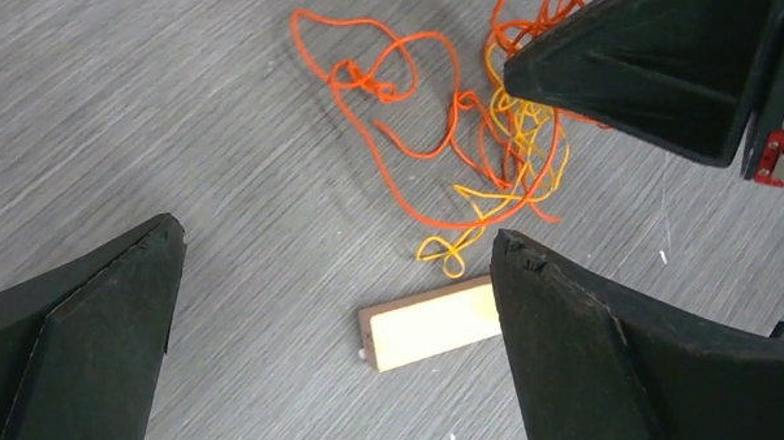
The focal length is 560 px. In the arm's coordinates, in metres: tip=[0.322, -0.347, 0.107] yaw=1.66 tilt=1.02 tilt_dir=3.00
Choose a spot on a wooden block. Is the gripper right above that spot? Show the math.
Wooden block: at (434, 322)
Spot straight below the gripper: (263, 233)
Offset right in the image ≈ 0.074 m
Offset up in the image ≈ -0.039 m
Image right, in the arm's axes = (cos(yaw), sin(yaw)) = (cos(1.66), sin(1.66)) = (-0.089, 0.996)
Image up, in the arm's axes = (-sin(yaw), cos(yaw)) = (-0.996, -0.089)
Move = offset right * image right + offset up * image up = 0.074 * (-0.089, 0.996) + (-0.039) * (-0.996, -0.089) = (0.032, 0.077) m
New position = tip + move = (0.322, -0.347) + (0.032, 0.077) = (0.354, -0.270) m
Length of the move = sqrt(0.032^2 + 0.077^2) = 0.083 m
Lined up (within 0.02 m)? 0.083 >= 0.02, so no
